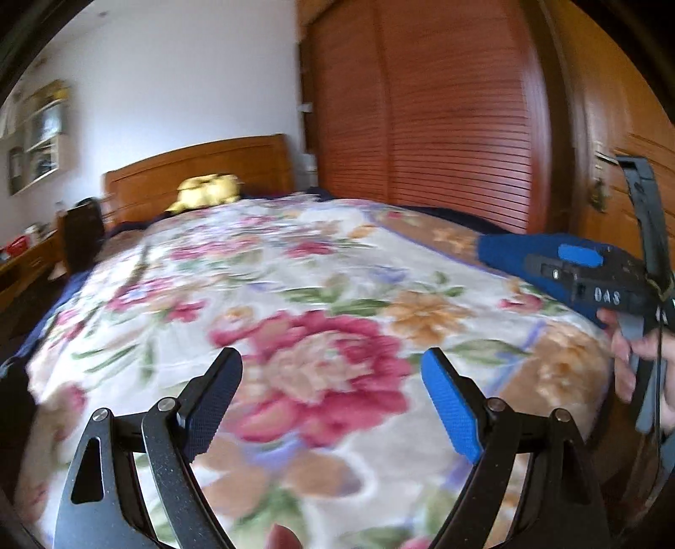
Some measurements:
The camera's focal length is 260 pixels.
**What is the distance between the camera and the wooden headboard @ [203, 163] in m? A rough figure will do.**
The camera is 1.5 m from the wooden headboard @ [203, 163].

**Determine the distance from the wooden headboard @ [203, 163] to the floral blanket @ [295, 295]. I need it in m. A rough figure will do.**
Close to 1.6 m.

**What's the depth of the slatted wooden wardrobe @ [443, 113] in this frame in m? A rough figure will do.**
Depth: 0.7 m.

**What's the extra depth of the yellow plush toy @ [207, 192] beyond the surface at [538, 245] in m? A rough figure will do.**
0.9 m more distance.

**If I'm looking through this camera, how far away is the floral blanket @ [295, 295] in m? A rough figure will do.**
That's 0.5 m.

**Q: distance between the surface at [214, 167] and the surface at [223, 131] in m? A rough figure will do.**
Best guess: 0.3 m.

